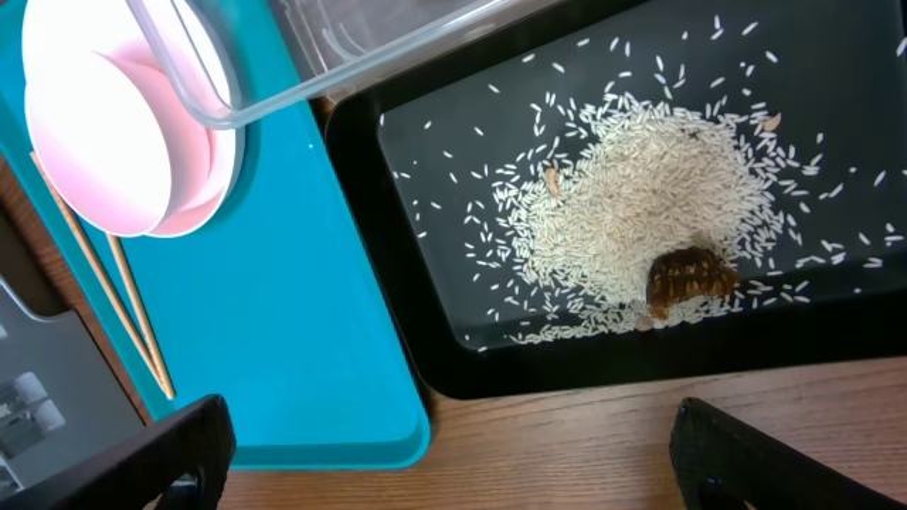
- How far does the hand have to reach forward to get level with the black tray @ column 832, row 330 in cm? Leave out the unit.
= 11.3
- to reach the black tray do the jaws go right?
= yes
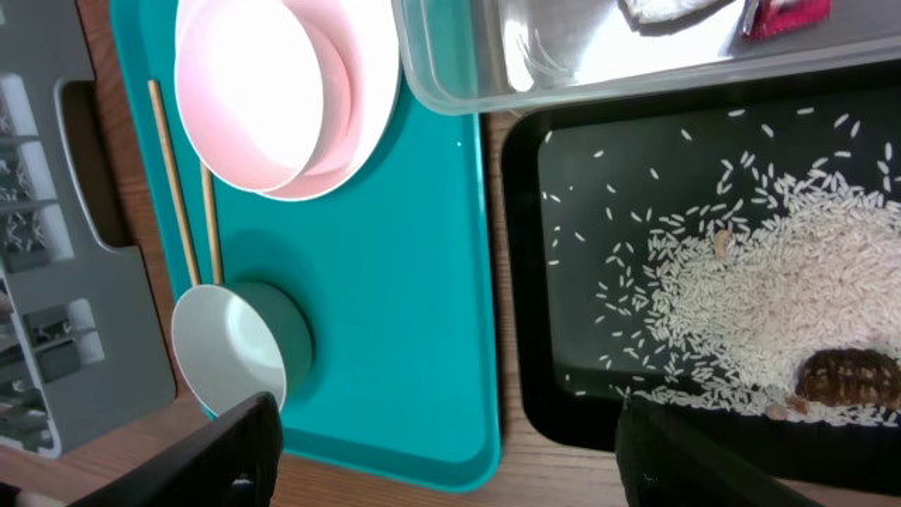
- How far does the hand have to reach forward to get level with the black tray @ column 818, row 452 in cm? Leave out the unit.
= 9.5
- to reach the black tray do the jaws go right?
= yes
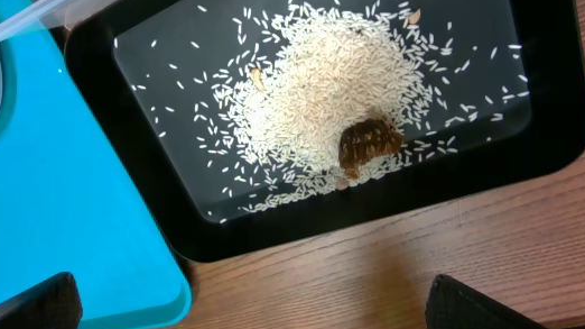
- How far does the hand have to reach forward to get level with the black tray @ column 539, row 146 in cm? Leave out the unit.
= 13.1
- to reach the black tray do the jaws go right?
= yes
